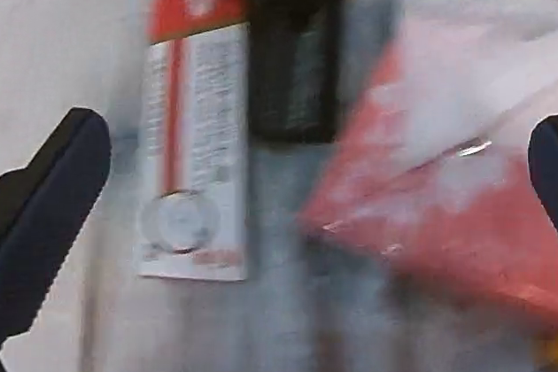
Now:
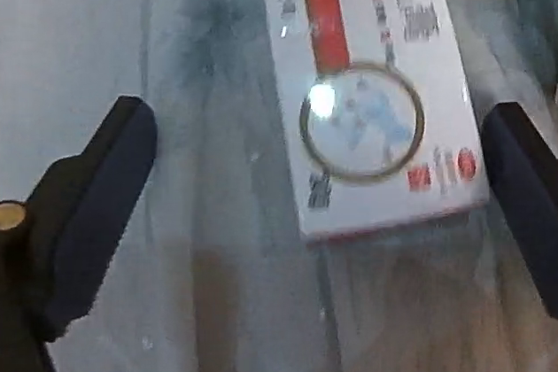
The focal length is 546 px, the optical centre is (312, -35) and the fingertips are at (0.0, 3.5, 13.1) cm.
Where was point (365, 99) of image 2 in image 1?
[185, 208]
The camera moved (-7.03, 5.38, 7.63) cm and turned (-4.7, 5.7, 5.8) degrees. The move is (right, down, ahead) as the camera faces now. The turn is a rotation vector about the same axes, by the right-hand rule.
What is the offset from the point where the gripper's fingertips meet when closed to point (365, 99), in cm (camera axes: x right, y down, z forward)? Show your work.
Same point in image 1: (185, 208)
Lens distortion: too large to triangulate
Depth by eye ≈ 11.1 cm
Right of the camera = (x - centre x) * depth / focal length = (365 - 312) * 11.1 / 546 = 1.1 cm
Down from the camera = (y - centre y) * depth / focal length = (99 - (-35)) * 11.1 / 546 = 2.7 cm
From the fingertips = (right, down, depth) - fingertips = (1.1, 2.7, 11.1) - (0.0, 3.5, 13.1) = (1.1, -0.8, -2.0) cm
Between the fingers? maybe
